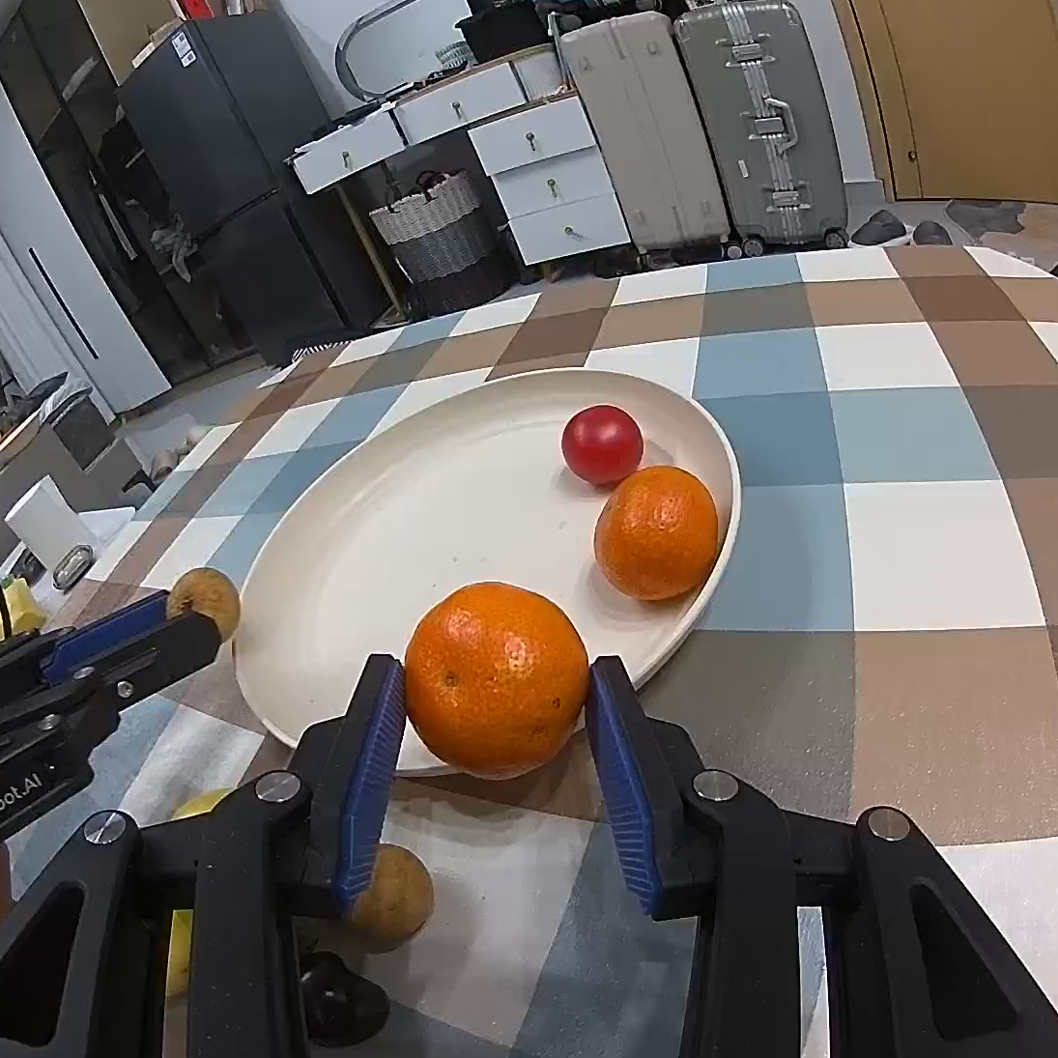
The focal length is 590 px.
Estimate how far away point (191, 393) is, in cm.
296.8
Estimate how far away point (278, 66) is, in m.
1.716
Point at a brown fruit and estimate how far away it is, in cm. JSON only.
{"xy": [394, 897], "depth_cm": 13.2}
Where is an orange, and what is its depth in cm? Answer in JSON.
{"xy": [498, 676], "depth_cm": 11.8}
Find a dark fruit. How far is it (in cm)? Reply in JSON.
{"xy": [341, 998], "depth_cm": 11.2}
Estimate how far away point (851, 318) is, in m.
0.280
